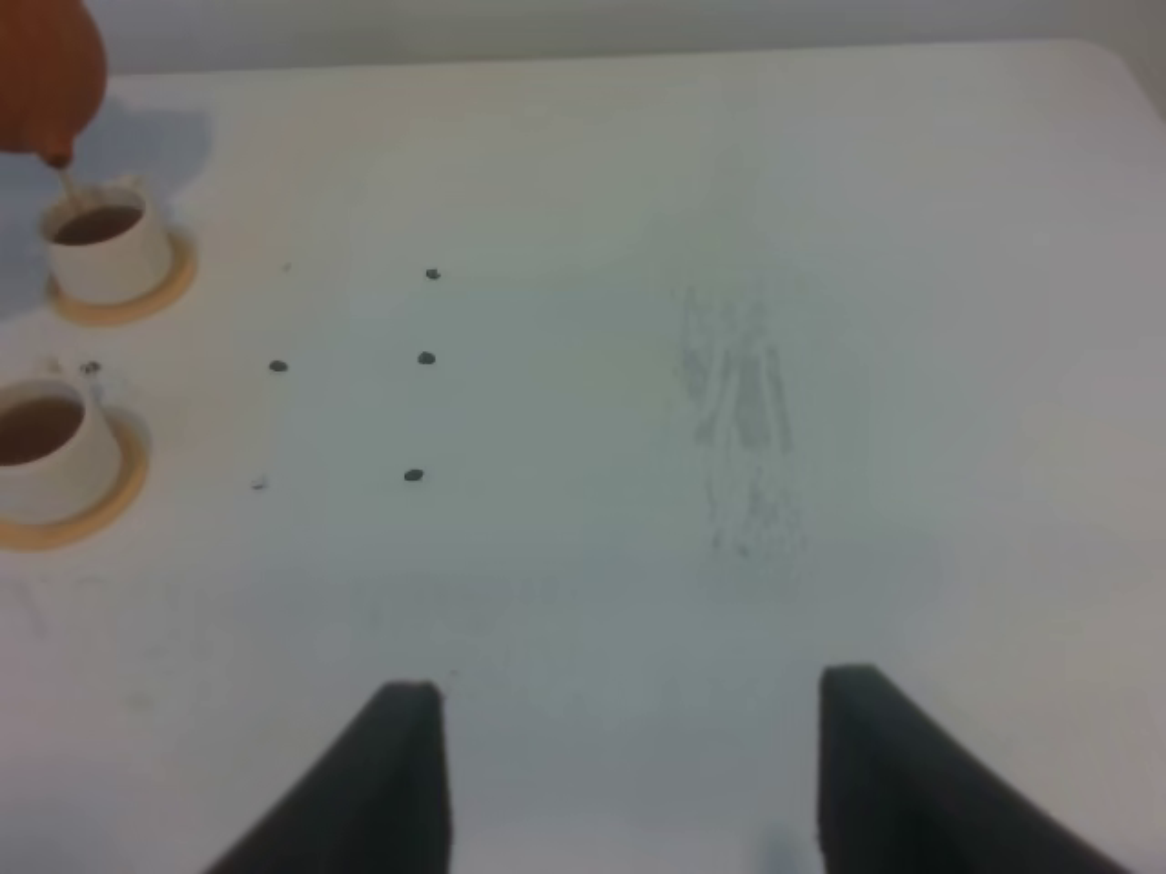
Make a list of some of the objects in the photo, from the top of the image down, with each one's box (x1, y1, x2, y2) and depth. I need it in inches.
1. brown teapot: [0, 0, 107, 168], 18.3 in
2. white cup: [40, 177, 173, 306], 20.1 in
3. round wooden coaster: [46, 231, 197, 326], 21.3 in
4. white cup: [0, 375, 122, 524], 16.4 in
5. round wooden coaster: [0, 415, 149, 552], 16.9 in

